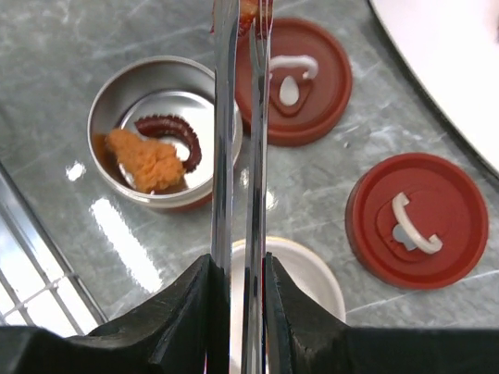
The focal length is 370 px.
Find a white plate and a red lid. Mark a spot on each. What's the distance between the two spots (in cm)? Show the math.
White plate: pixel (305, 268), depth ≈ 27.1 cm
Red lid: pixel (419, 238), depth ≈ 27.5 cm
Offset in the image plane ≈ 9.0 cm
Depth offset = 27.5 - 27.1 = 0.4 cm
Distance = √(offset in the image plane² + depth offset²) = √(9.0² + 0.4²) = 9.0 cm
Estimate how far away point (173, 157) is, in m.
0.275
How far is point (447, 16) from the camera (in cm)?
33.1
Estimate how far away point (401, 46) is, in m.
0.319
